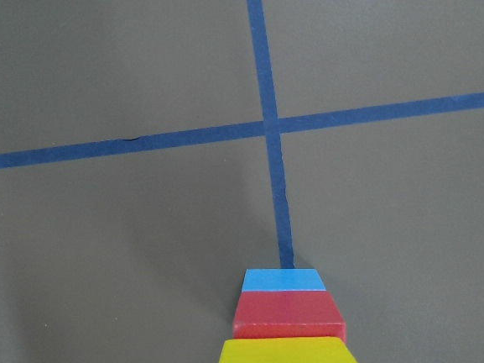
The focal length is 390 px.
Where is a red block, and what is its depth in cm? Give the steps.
Pixel: (268, 314)
Edge pixels: (236, 313), (342, 316)
Span in the image = sqrt((342 - 236)^2 + (316 - 313)^2) = 106 px
True span: about 5.0 cm
Depth = focal length * true span / span in the image = 390 * 5.0 / 106 = 18.4 cm
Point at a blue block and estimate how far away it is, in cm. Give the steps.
Pixel: (257, 279)
Edge pixels: (244, 280), (321, 280)
Span in the image = 321 - 244 = 77 px
True span: about 4.8 cm
Depth = focal length * true span / span in the image = 390 * 4.8 / 77 = 24.3 cm
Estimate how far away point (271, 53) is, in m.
0.261
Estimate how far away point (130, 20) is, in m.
0.260
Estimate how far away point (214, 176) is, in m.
0.267
